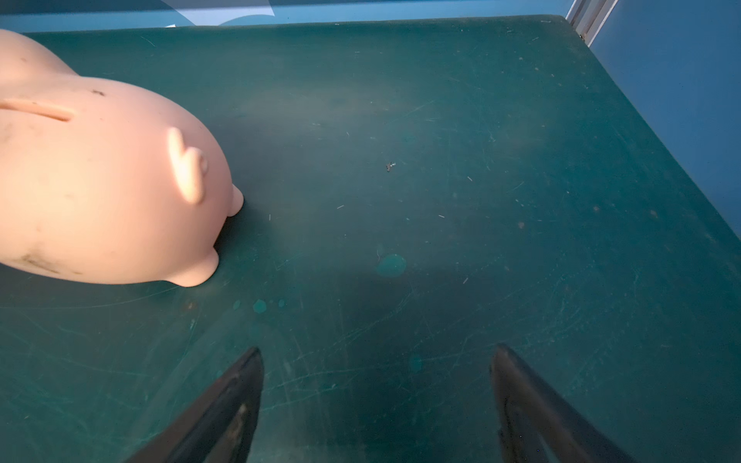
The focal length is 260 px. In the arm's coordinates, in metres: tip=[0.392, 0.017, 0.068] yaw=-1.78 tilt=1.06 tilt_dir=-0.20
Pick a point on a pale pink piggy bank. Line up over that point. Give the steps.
Pale pink piggy bank: pixel (119, 195)
Spot straight below the gripper: (371, 383)
Offset right in the image ≈ -0.110 m
Offset up in the image ≈ 0.060 m
Image right, in the arm's axes = (cos(yaw), sin(yaw)) = (cos(-1.78), sin(-1.78)) = (-0.208, -0.978)
Image up, in the arm's axes = (-sin(yaw), cos(yaw)) = (0.978, -0.208)
Move = offset right * image right + offset up * image up = -0.110 * (-0.208, -0.978) + 0.060 * (0.978, -0.208) = (0.082, 0.095) m
Target = tip + move = (0.392, 0.017) + (0.082, 0.095) = (0.474, 0.112) m
Distance to move = sqrt(0.082^2 + 0.095^2) = 0.125 m
Lined up before the move (within 0.02 m)? 0.125 >= 0.02, so no
